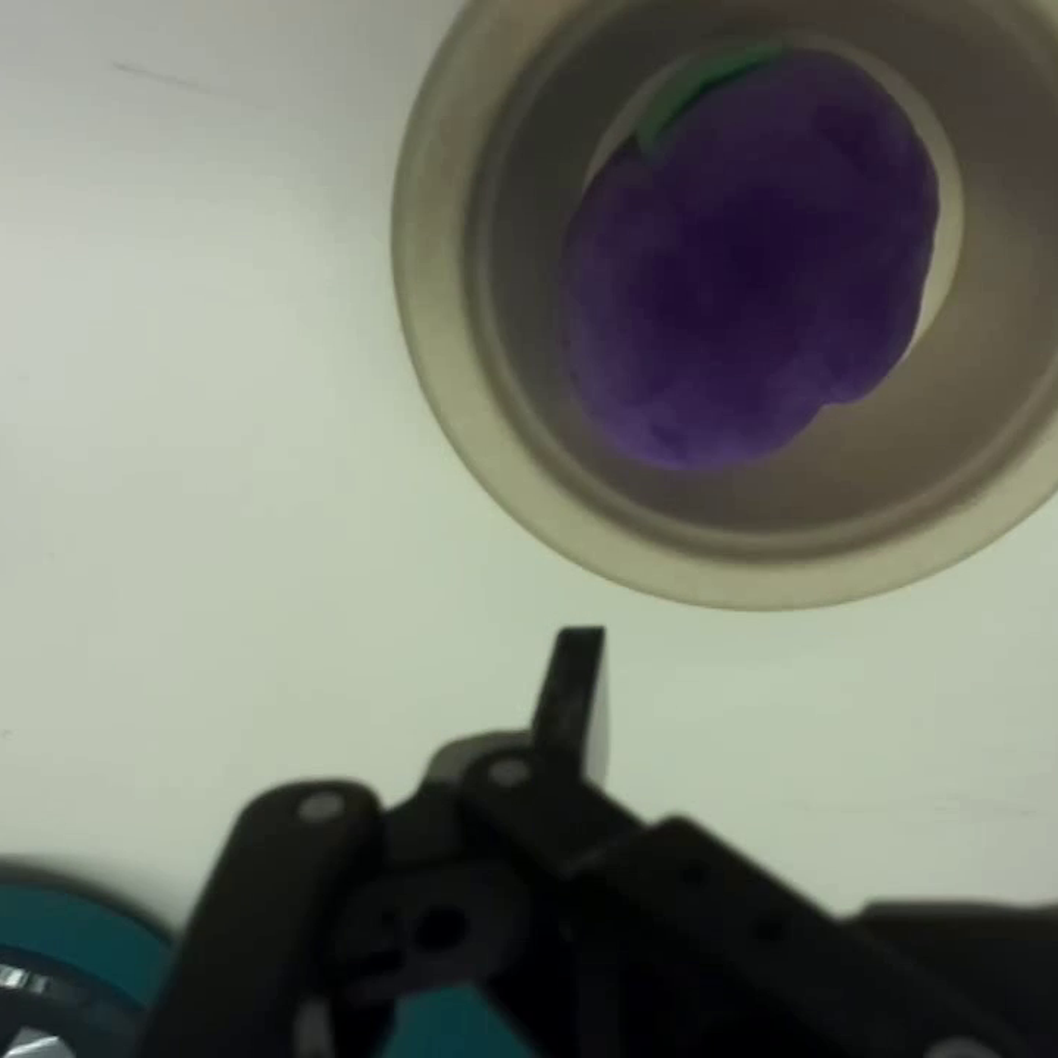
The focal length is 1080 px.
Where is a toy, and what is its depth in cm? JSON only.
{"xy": [751, 266], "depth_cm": 19.7}
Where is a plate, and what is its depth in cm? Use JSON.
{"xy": [763, 579], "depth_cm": 25.1}
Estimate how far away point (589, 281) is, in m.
0.214
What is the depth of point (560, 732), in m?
0.127
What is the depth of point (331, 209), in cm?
23.8
